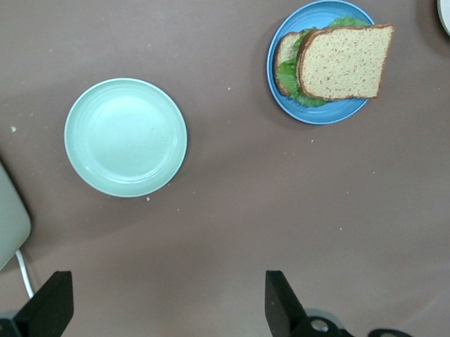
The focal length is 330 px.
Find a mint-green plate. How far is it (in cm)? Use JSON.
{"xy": [125, 129], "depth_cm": 54.9}
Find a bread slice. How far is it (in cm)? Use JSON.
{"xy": [341, 61], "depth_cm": 49.3}
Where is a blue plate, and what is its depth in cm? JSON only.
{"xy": [318, 14], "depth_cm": 52.9}
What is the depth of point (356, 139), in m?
0.59
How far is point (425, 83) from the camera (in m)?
0.58
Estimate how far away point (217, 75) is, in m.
0.55
